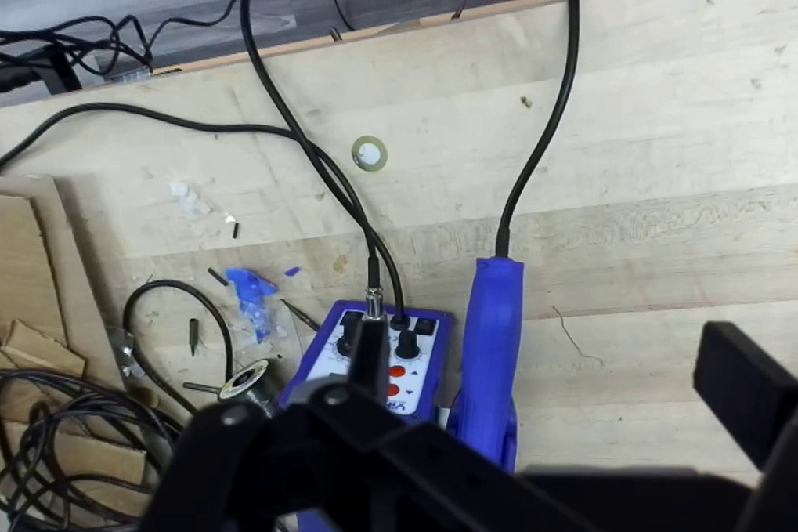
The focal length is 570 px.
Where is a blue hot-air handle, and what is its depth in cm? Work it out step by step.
Position in the image: (491, 343)
Edge pixels: (463, 358), (516, 362)
Size in pixels = √((516 - 463)² + (362 - 358)²) = 53 px
True size ≈ 3.5 cm
Distance = focal length · true size / size in pixels = 570 · 3.5 / 53 = 37.6 cm
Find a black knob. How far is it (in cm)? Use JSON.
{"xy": [407, 349], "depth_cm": 41.5}
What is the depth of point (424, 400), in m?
0.377
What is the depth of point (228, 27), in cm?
127.3
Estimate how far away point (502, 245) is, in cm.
37.9
